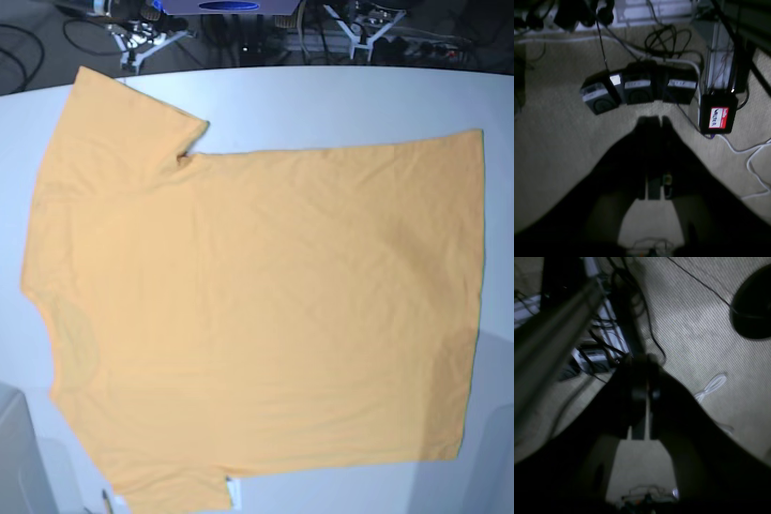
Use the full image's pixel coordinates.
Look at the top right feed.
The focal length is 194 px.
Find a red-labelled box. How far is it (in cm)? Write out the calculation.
Position in the image: (718, 117)
Edges: (717, 134), (719, 93)
Span in pixels = √((719 - 717)² + (134 - 93)²) = 41 px
Real span ≈ 12.5 cm
Depth = focal length · real span / span in pixels = 194 · 12.5 / 41 = 59.1 cm
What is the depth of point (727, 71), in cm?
53.3
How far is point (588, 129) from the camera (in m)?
0.71
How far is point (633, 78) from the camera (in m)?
0.57
